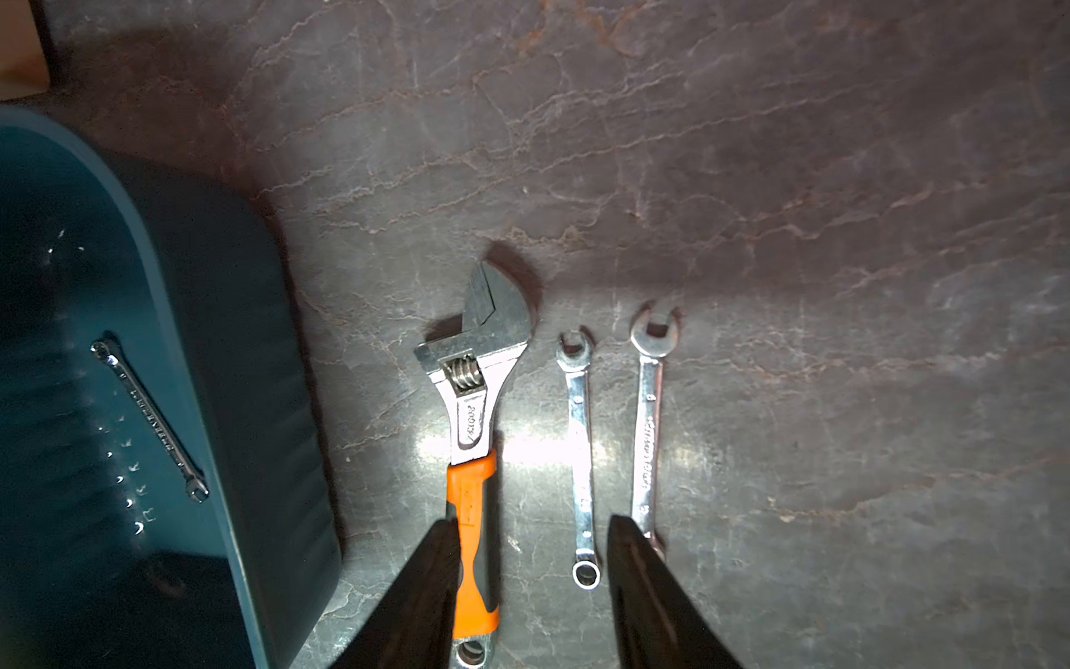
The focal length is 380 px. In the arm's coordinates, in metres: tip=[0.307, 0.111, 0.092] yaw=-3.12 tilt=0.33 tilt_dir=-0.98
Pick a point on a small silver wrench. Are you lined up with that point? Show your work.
Small silver wrench: at (574, 363)
Spot straight below the gripper: (564, 411)
Error right in the picture ≈ 0.004 m
Error up in the picture ≈ 0.023 m
Picture right, in the arm's axes = (cos(yaw), sin(yaw)) = (cos(-3.12), sin(-3.12)) = (-1.000, -0.022)
Picture up, in the arm's axes = (-sin(yaw), cos(yaw)) = (0.022, -1.000)
Move = error right × picture right + error up × picture up = 0.004 × (-1.000, -0.022) + 0.023 × (0.022, -1.000) = (-0.003, -0.023) m
New position = tip + move = (0.307, 0.111) + (-0.003, -0.023) = (0.304, 0.088) m
Distance to move = √((-0.003)² + (-0.023)²) = 0.023 m
Lined up (within 0.02 m)? 0.023 ≥ 0.02, so no
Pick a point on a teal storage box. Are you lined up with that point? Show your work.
Teal storage box: at (142, 577)
Spot straight below the gripper: (564, 411)
Error right in the picture ≈ -0.249 m
Error up in the picture ≈ -0.111 m
Picture right, in the arm's axes = (cos(yaw), sin(yaw)) = (cos(-3.12), sin(-3.12)) = (-1.000, -0.022)
Picture up, in the arm's axes = (-sin(yaw), cos(yaw)) = (0.022, -1.000)
Move = error right × picture right + error up × picture up = -0.249 × (-1.000, -0.022) + (-0.111) × (0.022, -1.000) = (0.247, 0.116) m
New position = tip + move = (0.307, 0.111) + (0.247, 0.116) = (0.554, 0.227) m
Distance to move = √(0.247² + 0.116²) = 0.273 m
Lined up (within 0.02 m)? 0.273 ≥ 0.02, so no
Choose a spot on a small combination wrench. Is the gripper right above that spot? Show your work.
Small combination wrench: at (106, 349)
Spot straight below the gripper: (564, 411)
Error right in the picture ≈ -0.247 m
Error up in the picture ≈ 0.019 m
Picture right, in the arm's axes = (cos(yaw), sin(yaw)) = (cos(-3.12), sin(-3.12)) = (-1.000, -0.022)
Picture up, in the arm's axes = (-sin(yaw), cos(yaw)) = (0.022, -1.000)
Move = error right × picture right + error up × picture up = -0.247 × (-1.000, -0.022) + 0.019 × (0.022, -1.000) = (0.247, -0.014) m
New position = tip + move = (0.307, 0.111) + (0.247, -0.014) = (0.554, 0.097) m
Distance to move = √(0.247² + (-0.014)²) = 0.247 m
Lined up (within 0.02 m)? 0.247 ≥ 0.02, so no
